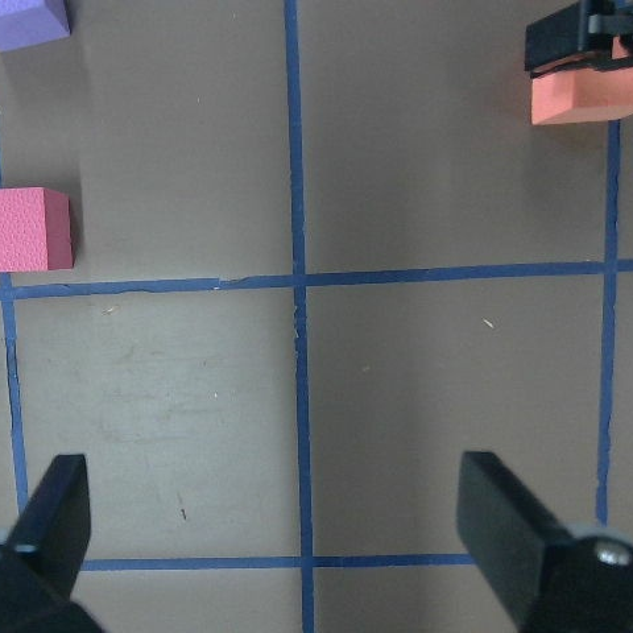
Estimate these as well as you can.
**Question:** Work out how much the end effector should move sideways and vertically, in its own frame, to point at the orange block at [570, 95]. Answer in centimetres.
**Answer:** Move 21.0 centimetres to the right and 13.0 centimetres up.

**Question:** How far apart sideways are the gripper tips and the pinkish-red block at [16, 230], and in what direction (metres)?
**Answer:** 0.171 metres to the left, approximately.

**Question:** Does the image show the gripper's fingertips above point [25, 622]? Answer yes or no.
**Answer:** Yes.

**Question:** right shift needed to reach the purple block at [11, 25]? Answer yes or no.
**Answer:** No.

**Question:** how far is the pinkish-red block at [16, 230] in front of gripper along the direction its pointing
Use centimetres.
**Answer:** 29.5 centimetres or so.

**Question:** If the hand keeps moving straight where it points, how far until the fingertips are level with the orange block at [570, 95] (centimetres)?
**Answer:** Looks like 28.8 centimetres.

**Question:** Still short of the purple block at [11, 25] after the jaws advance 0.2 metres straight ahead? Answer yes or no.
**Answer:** Yes.

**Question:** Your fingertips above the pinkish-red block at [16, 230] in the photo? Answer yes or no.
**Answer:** No.

